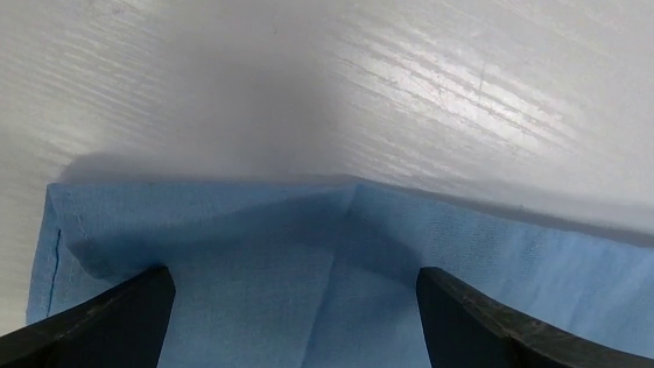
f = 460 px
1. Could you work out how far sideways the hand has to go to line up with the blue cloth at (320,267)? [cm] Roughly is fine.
Roughly 1 cm to the right for the blue cloth at (320,267).
